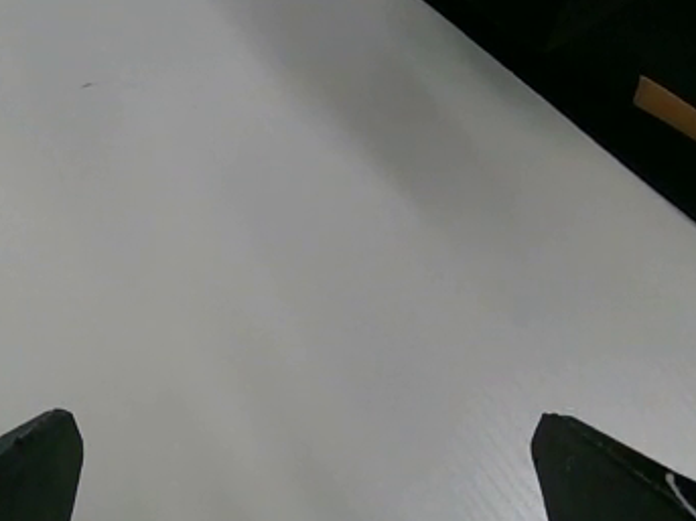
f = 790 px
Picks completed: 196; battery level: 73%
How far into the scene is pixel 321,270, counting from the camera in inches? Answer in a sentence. I'd estimate 14.6 inches.
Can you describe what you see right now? I see a mostly bare, pale grey surface between two dark gripper fingers, with a black area and a tan strip at the upper right.
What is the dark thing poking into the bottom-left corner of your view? A gripper finger
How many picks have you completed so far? I have completed 196 picks.
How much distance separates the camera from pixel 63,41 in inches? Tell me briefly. About 16.9 inches from the camera.
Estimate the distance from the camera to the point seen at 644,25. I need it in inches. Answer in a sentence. The camera is 13.3 inches from the point seen at 644,25.
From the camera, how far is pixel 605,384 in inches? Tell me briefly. Roughly 13.4 inches.
